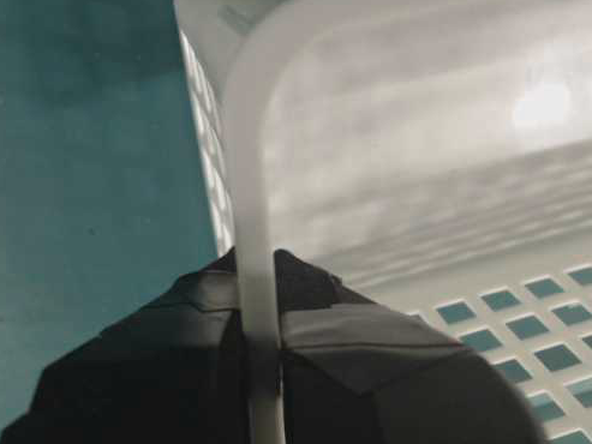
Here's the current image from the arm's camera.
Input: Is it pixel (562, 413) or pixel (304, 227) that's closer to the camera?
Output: It's pixel (562, 413).
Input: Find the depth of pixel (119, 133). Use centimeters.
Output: That's 21.6cm.
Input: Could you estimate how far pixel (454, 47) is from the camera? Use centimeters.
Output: It's about 22.9cm away.
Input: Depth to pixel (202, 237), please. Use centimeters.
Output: Roughly 23.8cm.
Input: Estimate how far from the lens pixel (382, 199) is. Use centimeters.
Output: Pixel (382, 199) sits about 24.8cm away.
